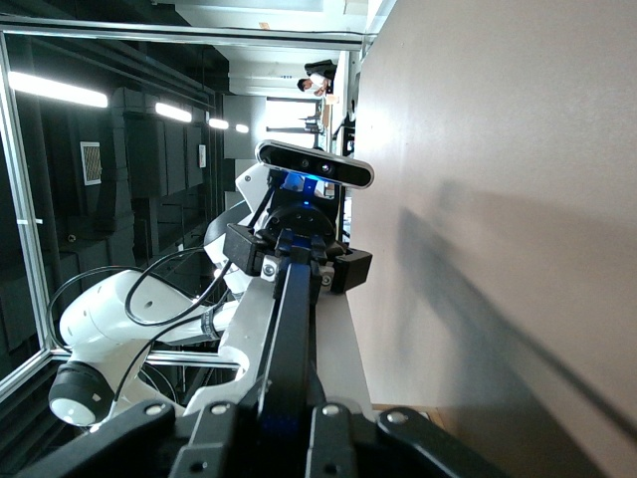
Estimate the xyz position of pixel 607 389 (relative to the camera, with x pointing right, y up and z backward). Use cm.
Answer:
(12.8, -6.7, -17.1)

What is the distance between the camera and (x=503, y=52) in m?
0.282

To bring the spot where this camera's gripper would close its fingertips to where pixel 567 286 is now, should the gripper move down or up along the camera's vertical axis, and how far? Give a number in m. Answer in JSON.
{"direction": "up", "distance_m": 0.036}

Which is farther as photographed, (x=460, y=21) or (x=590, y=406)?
(x=460, y=21)

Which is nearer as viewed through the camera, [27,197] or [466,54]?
[466,54]

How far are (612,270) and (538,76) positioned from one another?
0.132m

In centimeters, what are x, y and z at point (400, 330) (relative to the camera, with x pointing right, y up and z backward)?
(11.8, -13.2, -57.0)

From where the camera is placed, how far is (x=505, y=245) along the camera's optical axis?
27.0cm

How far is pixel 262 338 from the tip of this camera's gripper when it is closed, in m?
0.054

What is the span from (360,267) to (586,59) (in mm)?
193

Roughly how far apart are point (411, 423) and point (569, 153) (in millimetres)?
173

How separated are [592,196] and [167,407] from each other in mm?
204

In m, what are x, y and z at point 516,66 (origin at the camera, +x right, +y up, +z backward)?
(0.135, 0.120, -0.263)

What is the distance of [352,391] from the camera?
0.582 ft

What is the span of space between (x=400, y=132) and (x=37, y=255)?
4.655 feet

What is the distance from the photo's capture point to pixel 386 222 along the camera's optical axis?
2.336 ft

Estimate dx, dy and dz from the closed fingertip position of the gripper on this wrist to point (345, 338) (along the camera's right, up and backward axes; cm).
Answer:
(2.5, 0.3, -6.0)

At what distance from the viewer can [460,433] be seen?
331 millimetres

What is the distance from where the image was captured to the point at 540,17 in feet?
0.774

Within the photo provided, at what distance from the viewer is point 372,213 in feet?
2.890

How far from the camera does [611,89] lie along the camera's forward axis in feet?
0.580

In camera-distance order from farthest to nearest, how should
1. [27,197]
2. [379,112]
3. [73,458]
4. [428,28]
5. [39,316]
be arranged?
[39,316]
[27,197]
[379,112]
[428,28]
[73,458]

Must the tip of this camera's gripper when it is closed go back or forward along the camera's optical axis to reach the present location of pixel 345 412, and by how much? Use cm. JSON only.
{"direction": "back", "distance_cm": 4.5}

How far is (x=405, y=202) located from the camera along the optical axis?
566mm

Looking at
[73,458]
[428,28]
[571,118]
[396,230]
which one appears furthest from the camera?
[396,230]

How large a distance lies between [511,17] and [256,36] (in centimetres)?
104.9

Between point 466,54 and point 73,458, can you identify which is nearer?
point 73,458
